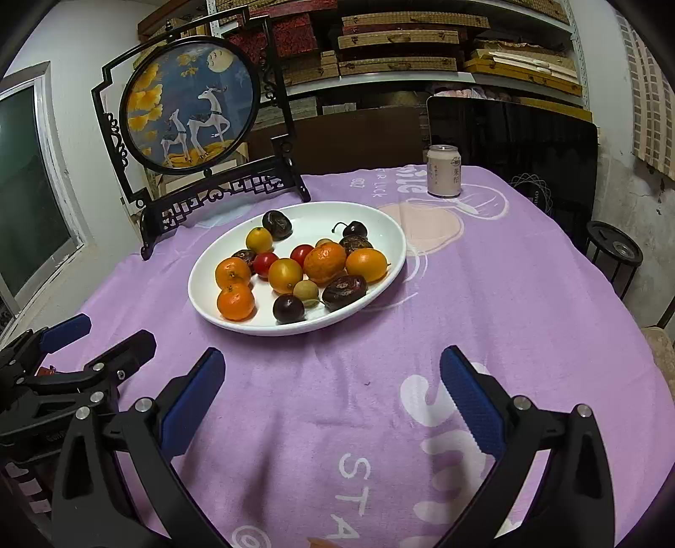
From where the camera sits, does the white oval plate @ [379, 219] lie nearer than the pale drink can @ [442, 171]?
yes
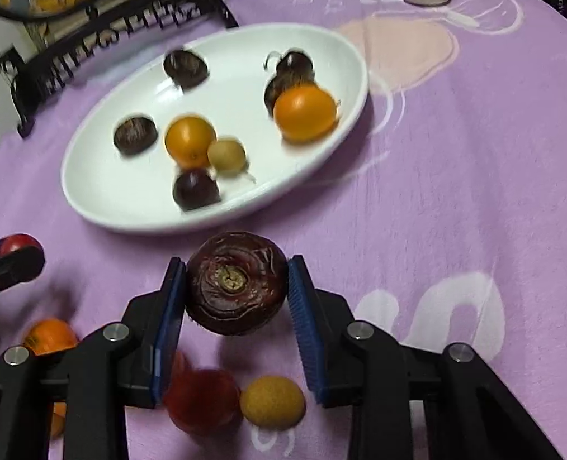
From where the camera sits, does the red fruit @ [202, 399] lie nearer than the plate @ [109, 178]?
yes
